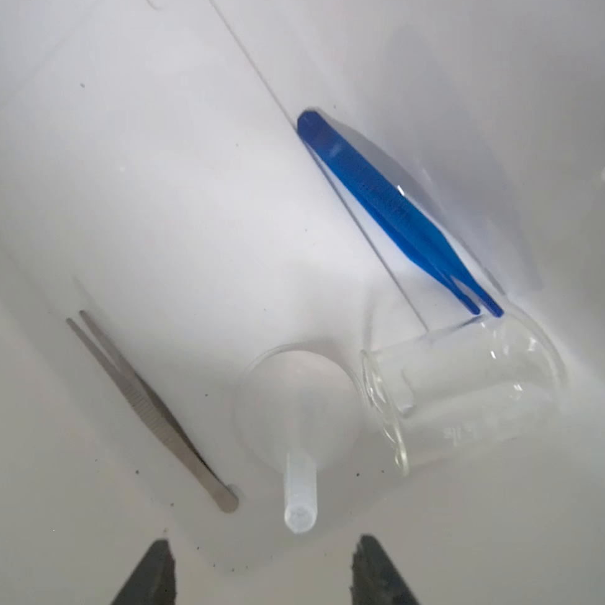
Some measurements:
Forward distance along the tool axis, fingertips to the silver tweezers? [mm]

Roughly 112 millimeters.

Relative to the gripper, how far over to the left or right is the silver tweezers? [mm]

From here, 56 millimeters to the left.

